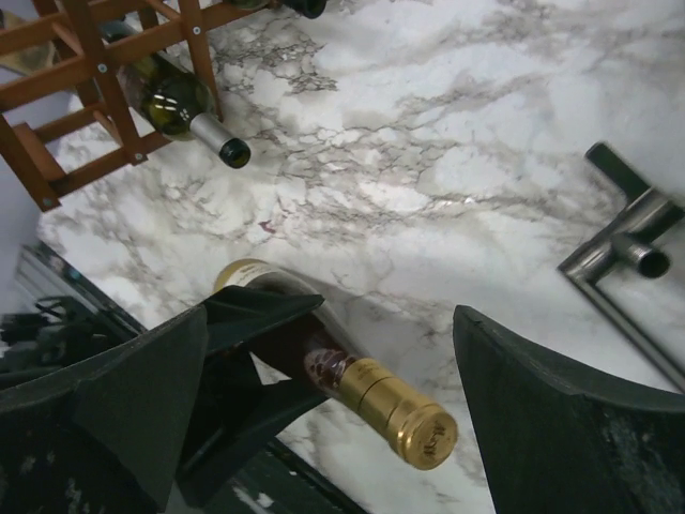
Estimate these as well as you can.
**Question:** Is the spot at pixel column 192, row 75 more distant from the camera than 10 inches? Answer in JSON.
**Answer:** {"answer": true}

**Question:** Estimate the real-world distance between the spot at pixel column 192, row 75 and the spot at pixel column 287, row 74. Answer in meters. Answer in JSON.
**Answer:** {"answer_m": 0.106}

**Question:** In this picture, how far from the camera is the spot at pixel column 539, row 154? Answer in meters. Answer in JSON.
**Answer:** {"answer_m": 0.343}

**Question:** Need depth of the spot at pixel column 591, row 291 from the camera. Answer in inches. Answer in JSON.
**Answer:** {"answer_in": 11.8}

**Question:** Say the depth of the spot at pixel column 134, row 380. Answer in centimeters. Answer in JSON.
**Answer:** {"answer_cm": 9.8}

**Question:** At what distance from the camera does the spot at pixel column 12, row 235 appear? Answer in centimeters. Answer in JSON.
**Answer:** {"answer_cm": 76.8}

